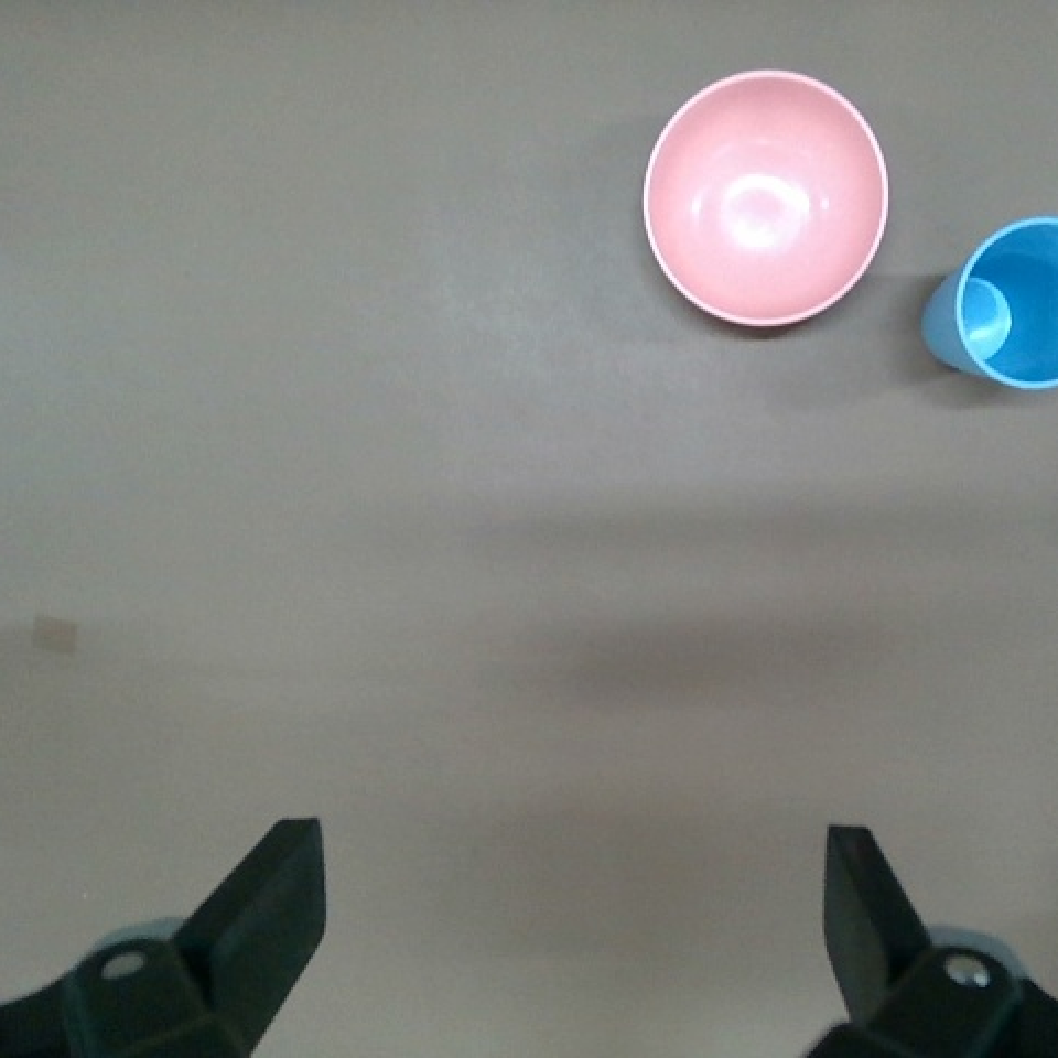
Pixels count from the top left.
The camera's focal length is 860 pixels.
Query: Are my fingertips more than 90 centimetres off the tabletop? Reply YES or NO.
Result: NO
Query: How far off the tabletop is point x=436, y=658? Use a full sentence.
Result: Relative to the tabletop, the height of point x=436, y=658 is 0.0 centimetres.
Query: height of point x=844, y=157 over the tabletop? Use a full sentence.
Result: Relative to the tabletop, the height of point x=844, y=157 is 4.1 centimetres.
